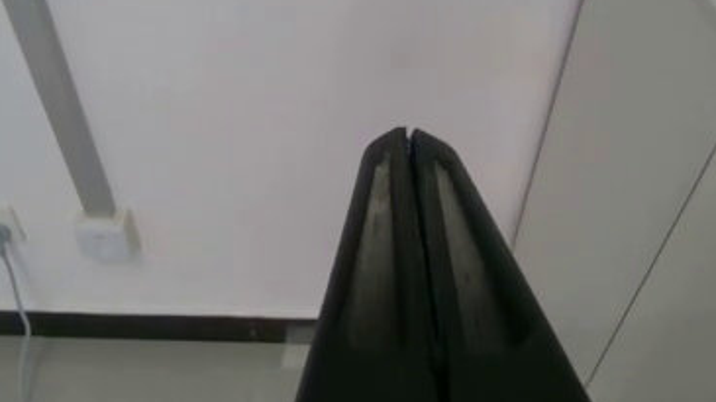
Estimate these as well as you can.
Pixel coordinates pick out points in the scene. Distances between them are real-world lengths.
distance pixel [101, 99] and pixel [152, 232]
20.6 cm.
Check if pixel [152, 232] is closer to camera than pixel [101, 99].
No.
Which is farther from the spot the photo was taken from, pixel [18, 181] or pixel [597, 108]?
Pixel [18, 181].
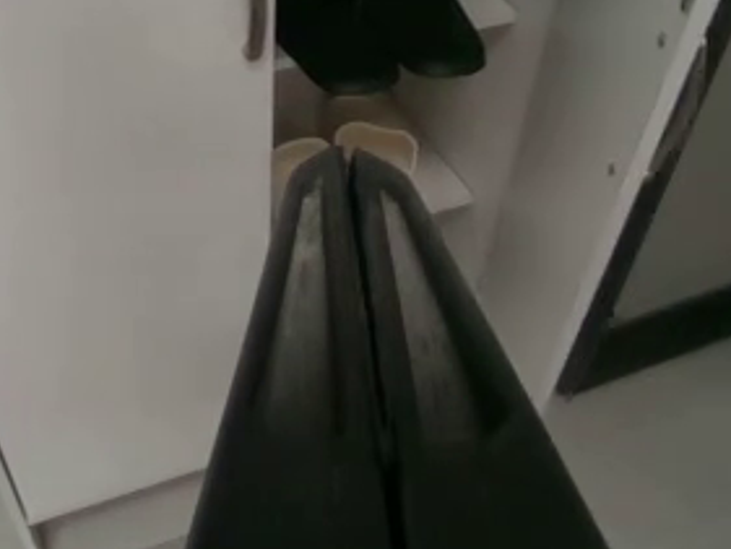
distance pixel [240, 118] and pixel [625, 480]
66.3 cm.
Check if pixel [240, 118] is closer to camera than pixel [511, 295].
Yes.
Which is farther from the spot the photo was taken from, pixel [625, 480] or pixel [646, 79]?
Pixel [625, 480].
